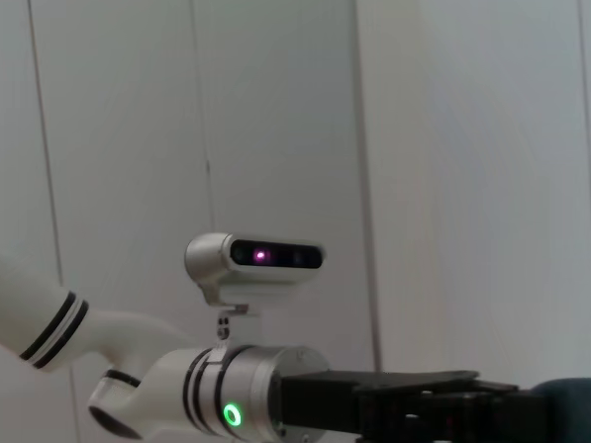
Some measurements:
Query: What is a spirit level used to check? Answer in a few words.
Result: Whether a surface is level
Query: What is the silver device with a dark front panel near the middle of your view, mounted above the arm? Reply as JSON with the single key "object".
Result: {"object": "camera"}
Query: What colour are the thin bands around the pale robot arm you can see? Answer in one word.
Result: Black
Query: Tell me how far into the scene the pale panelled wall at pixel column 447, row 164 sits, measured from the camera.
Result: 97.9 cm.
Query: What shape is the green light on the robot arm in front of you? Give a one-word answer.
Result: Ring
